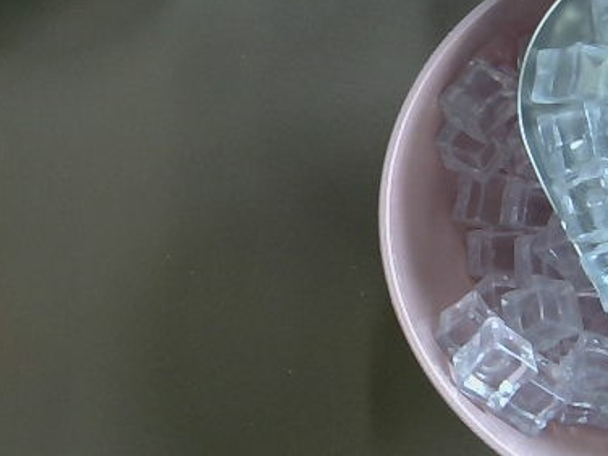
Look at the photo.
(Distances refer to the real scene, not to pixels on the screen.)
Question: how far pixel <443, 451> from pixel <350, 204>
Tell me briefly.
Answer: 12.3 centimetres or so.

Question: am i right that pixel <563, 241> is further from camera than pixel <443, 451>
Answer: Nope

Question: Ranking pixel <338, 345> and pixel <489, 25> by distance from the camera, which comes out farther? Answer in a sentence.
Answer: Pixel <338, 345> is the more distant one.

